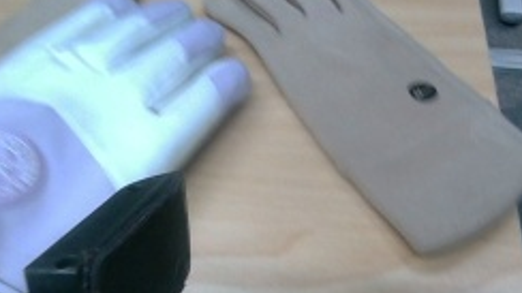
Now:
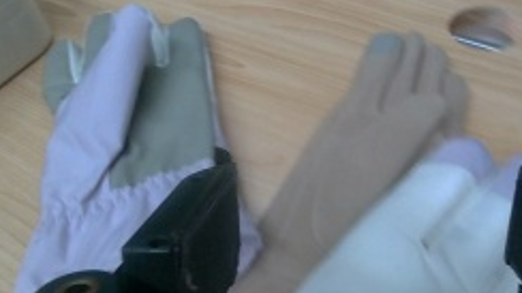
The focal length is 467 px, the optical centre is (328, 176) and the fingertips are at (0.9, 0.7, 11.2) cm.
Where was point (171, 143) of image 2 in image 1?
out of view
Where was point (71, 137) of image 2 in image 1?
out of view
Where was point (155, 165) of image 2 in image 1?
out of view
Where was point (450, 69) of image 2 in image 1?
out of view
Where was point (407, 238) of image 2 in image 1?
[40, 47]
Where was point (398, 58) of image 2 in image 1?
out of view
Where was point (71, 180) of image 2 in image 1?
out of view
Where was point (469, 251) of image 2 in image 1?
[99, 47]
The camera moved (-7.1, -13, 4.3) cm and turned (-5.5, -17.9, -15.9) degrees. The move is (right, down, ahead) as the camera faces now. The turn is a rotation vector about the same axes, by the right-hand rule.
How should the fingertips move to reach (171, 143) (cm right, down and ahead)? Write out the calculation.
Same point in image 1: out of view, so can't triangulate
Depth by eye ≈ 25.8 cm
Right of the camera = (x - centre x) · depth / focal length = (171 - 328) · 25.8 / 467 = -8.7 cm
Down from the camera = (y - centre y) · depth / focal length = (143 - 176) · 25.8 / 467 = -1.8 cm
Offset = (right, down, depth) - fingertips = (-8.7, -1.8, 25.8) - (0.9, 0.7, 11.2) = (-9.6, -2.5, 14.6) cm
Between the fingers? no
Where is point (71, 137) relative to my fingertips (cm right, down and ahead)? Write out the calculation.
Same point in image 1: out of view, so can't triangulate
Depth by eye ≈ 25.9 cm
Right of the camera ≈ -14.4 cm
Down from the camera ≈ -2.2 cm
Offset = (right, down, depth) - fingertips = (-14.4, -2.2, 25.9) - (0.9, 0.7, 11.2) = (-15.3, -2.9, 14.7) cm
Between the fingers? no
